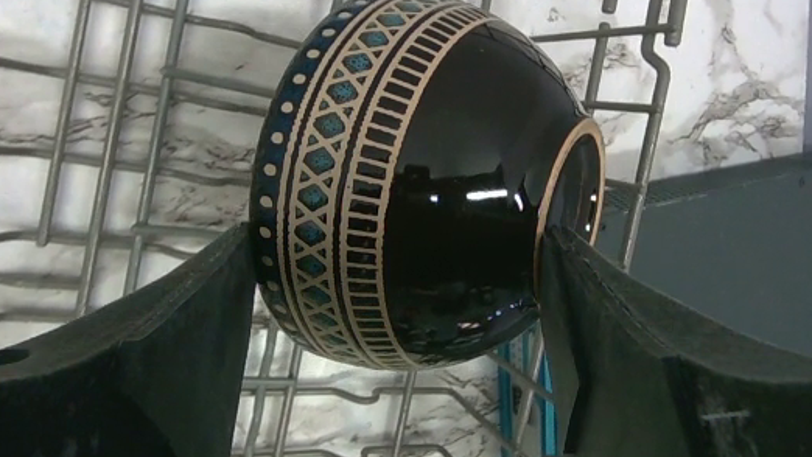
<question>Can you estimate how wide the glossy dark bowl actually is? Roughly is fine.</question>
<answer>The glossy dark bowl: about 89 millimeters.</answer>
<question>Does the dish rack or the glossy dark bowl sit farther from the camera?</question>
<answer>The dish rack, I'd say.</answer>
